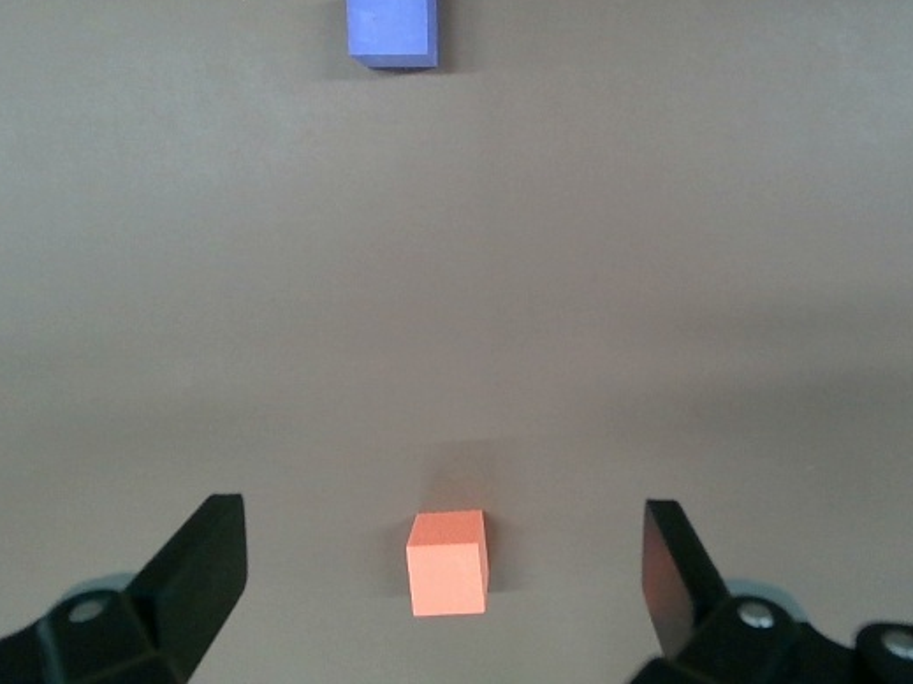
Q1. Is the orange block at pixel <445, 551> too wide to fit in a gripper that opens to 1.2 in?
A1. yes

Q2. From the orange block at pixel <445, 551> to the blue block at pixel <391, 6>: what is the 3D move in camera-relative left/right, up/down and forward/back? [inches] A rough figure will do.
A2. left by 1 in, up by 17 in, back by 2 in

